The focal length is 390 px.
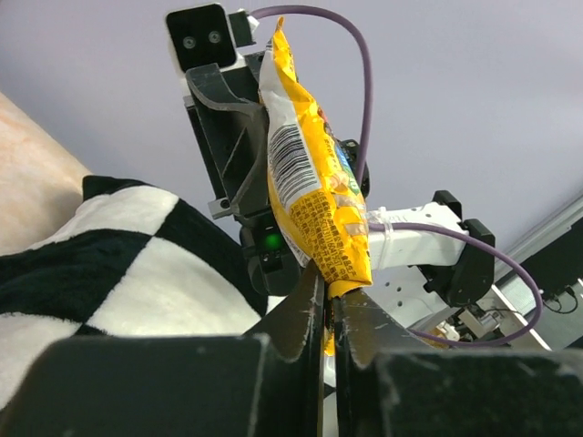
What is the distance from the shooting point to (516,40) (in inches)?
26.49

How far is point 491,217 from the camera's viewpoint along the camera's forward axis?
0.789 m

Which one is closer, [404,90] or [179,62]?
[179,62]

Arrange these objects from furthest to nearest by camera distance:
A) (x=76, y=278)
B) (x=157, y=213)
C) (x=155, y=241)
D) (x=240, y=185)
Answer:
(x=157, y=213), (x=155, y=241), (x=76, y=278), (x=240, y=185)

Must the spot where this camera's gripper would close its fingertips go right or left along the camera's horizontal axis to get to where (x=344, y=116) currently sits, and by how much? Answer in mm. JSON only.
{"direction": "right", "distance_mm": 87}

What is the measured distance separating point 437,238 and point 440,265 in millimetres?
55

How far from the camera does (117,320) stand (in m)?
0.309

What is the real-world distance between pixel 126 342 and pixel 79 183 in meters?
0.752

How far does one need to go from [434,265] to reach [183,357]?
1.567 feet

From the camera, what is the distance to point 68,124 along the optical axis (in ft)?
2.576

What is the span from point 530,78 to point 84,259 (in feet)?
2.532

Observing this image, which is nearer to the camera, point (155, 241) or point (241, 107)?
point (241, 107)

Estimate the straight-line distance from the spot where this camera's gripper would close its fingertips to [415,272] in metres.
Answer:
0.378

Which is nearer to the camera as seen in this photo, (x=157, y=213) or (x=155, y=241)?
(x=155, y=241)

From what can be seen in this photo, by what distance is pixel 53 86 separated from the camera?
765 millimetres

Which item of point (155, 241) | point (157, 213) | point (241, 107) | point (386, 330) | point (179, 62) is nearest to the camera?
point (386, 330)

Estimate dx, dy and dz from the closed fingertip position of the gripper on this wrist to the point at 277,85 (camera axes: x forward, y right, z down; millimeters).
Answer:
(23, -21, -77)

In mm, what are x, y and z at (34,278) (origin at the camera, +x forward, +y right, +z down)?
(336, -206, 48)

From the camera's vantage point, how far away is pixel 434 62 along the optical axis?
27.44 inches

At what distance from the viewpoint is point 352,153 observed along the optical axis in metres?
0.345

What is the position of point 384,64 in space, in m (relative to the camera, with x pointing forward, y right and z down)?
(0.704, 0.171, -0.282)

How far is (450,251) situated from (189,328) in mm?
288

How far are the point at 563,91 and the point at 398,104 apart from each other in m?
0.318

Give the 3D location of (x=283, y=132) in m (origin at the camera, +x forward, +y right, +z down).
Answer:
(0.159, -0.003, -0.034)

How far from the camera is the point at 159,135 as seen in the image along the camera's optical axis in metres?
0.781

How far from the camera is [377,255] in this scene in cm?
41.4

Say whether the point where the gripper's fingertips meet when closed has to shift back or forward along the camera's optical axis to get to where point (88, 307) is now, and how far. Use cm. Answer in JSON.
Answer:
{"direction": "forward", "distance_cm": 16.0}
